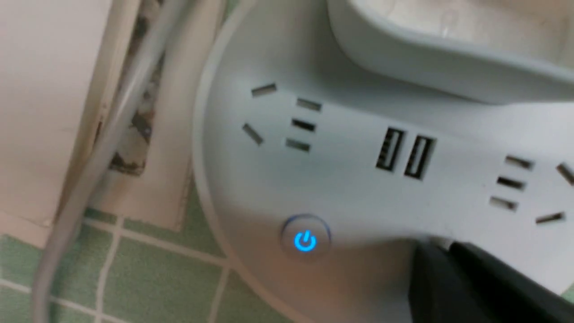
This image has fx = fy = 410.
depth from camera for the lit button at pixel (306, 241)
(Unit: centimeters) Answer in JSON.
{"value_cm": 12.8}
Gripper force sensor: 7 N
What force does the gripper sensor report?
7 N
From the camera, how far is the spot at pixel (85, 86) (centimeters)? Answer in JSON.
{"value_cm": 12.1}
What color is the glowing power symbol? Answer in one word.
Blue
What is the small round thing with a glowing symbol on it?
It is a power button.
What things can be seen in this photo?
A white power strip with outlet slots, a pale plug or adapter, a cable, some papers or cards, a dark gripper tip and a green surface with pale lines.
